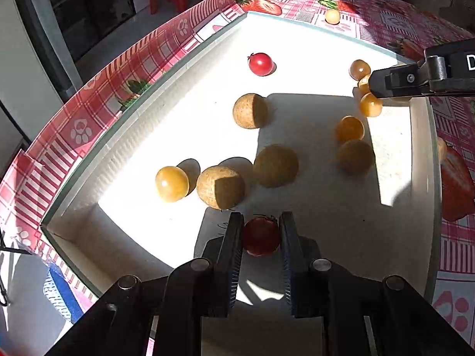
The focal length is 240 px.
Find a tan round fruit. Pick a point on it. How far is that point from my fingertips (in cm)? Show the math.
Where the fingertips would meet: at (261, 220), depth ≈ 13.1 cm
Tan round fruit: at (219, 183), depth ≈ 12.5 cm
Forward = object depth − fingertip depth = 12.5 − 13.1 = -0.6 cm
Right of the fingertips ≈ -2.2 cm
Down from the fingertips ≈ -2.1 cm
Straight-line distance = √(forward² + right² + down²) = √((-0.6)² + (-2.2)² + (-2.1)²) = 3.1 cm
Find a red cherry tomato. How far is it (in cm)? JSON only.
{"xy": [260, 63], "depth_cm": 20.4}
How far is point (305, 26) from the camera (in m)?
0.23
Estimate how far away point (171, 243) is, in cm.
12.5
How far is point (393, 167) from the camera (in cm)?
16.3
